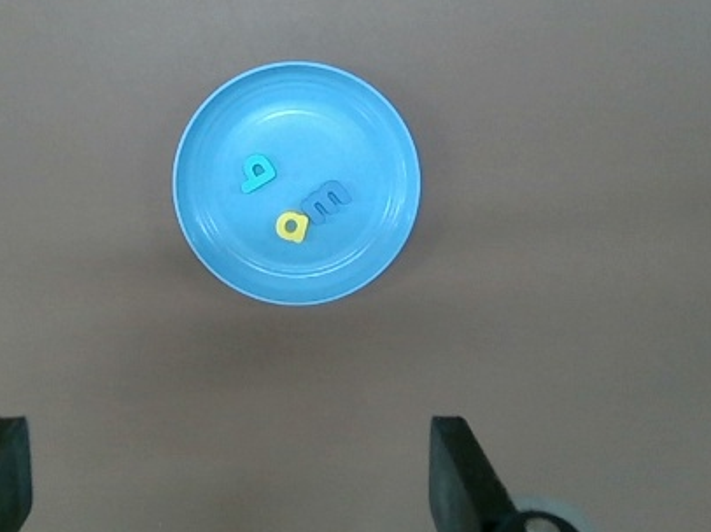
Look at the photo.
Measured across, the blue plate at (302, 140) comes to 8 inches.
